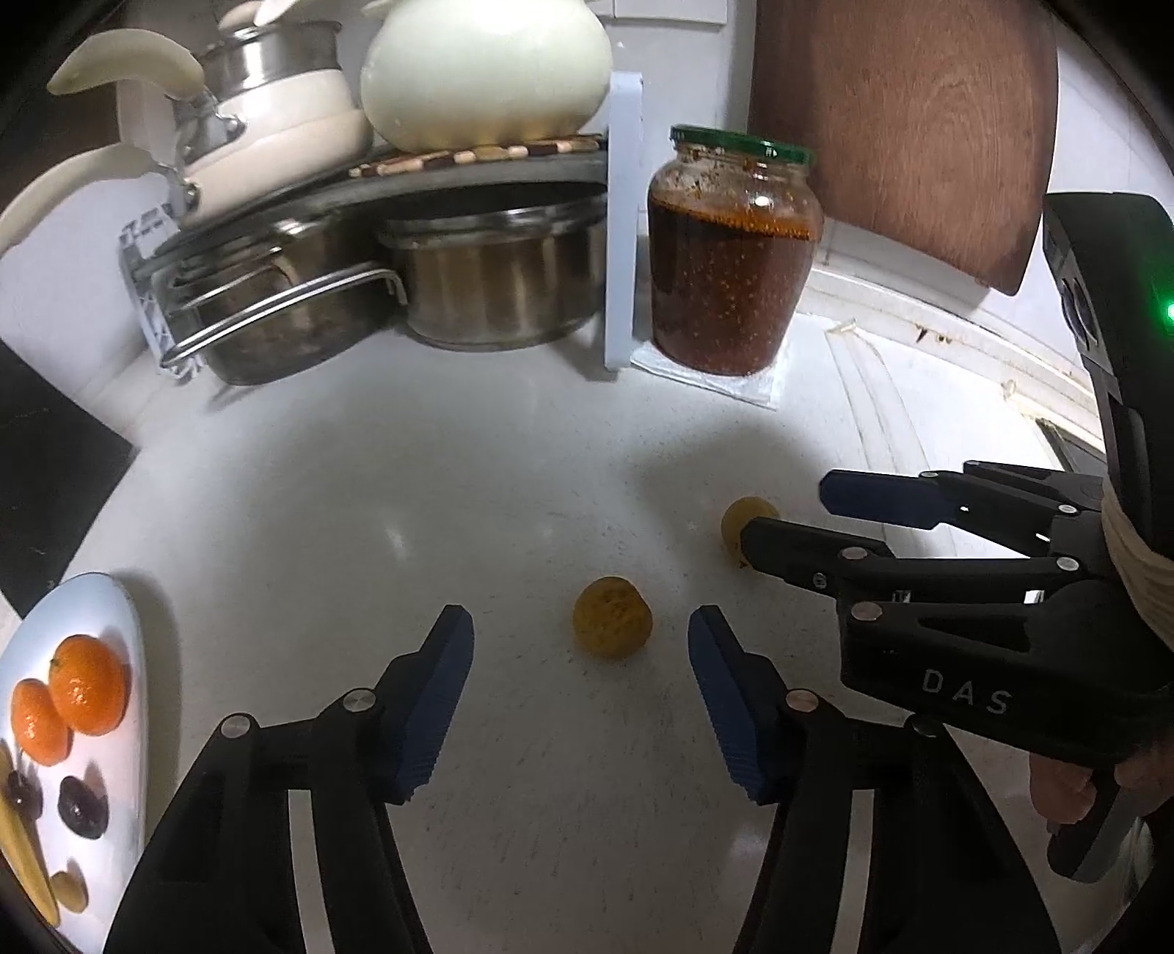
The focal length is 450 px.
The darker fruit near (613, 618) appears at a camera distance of 14 centimeters.
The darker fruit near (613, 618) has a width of 3 centimeters.
